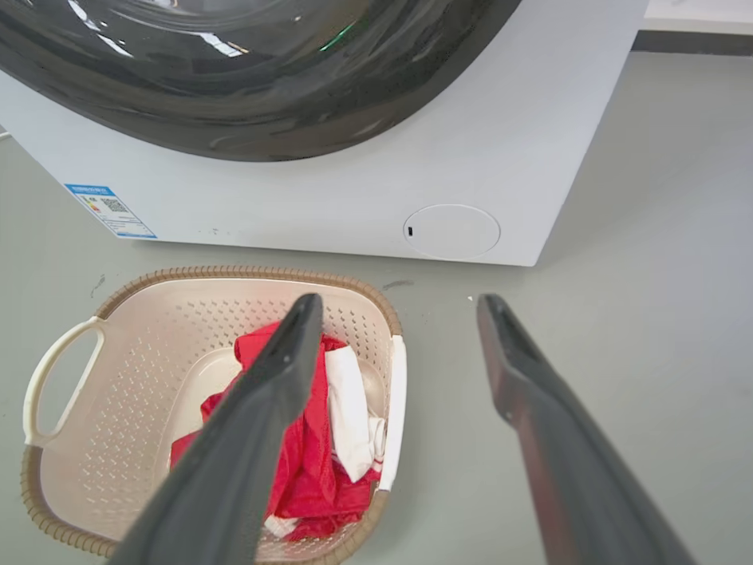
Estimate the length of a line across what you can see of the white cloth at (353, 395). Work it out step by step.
Actual size ~ 12.6 cm
Opposite edges: (347, 346), (364, 473)
Apparent size = sqrt((364 - 347)**2 + (473 - 346)**2) = 128 px
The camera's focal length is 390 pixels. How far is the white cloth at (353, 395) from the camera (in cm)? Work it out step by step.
Depth = focal length * actual size / apparent size = 390 * 12.6 / 128 = 38.4 cm
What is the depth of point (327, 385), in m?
0.399
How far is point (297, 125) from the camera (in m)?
0.319
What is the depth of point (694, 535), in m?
0.364
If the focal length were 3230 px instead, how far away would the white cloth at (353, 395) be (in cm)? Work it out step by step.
Depth = focal length * actual size / apparent size = 3230 * 12.6 / 128 = 318.0 cm
